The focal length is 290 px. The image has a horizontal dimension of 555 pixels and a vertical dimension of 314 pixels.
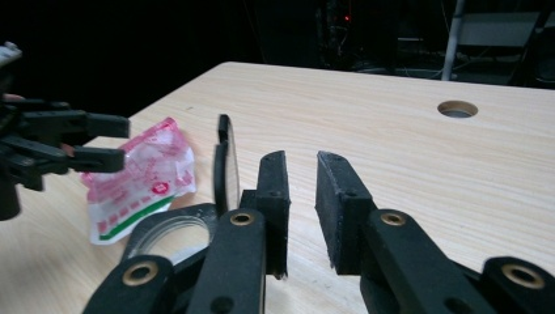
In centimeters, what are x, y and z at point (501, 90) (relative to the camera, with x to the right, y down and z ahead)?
(33.0, -9.7, 41.4)

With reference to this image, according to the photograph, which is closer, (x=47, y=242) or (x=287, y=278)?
(x=287, y=278)

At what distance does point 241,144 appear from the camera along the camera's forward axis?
0.430 metres

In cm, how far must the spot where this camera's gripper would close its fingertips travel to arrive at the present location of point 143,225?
16.4

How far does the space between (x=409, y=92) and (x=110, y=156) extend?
16.93 inches

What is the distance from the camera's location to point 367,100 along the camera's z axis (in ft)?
1.516

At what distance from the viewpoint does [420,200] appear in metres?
0.291

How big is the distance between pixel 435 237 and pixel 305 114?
0.269m

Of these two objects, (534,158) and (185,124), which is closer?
(534,158)

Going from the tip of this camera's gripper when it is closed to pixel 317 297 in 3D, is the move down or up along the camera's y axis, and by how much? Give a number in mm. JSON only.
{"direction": "down", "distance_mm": 110}

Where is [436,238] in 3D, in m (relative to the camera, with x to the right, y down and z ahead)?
(0.144, 0.074, 0.255)

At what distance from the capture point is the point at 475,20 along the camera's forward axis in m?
1.333

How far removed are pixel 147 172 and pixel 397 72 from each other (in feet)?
5.850

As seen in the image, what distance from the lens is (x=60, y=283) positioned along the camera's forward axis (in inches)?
11.53

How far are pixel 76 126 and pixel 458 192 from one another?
1.317ft

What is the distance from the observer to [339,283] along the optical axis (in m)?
0.241

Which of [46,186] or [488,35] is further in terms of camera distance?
[488,35]

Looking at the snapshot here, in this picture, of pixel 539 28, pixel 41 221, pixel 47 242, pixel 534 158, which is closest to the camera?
pixel 534 158

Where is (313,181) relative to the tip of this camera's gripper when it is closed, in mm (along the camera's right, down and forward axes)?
(35, 23, 229)

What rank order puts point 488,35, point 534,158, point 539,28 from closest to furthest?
point 534,158 < point 539,28 < point 488,35

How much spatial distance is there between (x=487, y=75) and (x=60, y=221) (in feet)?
6.532

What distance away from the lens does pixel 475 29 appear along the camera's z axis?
135.4cm

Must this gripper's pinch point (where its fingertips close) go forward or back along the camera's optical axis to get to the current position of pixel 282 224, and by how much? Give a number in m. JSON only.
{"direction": "back", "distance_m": 0.036}

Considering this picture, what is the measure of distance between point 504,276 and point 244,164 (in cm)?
34.9

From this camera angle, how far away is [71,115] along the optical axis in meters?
0.289

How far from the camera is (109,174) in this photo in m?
0.388

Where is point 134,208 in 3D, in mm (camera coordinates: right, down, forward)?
(-154, 56, 305)
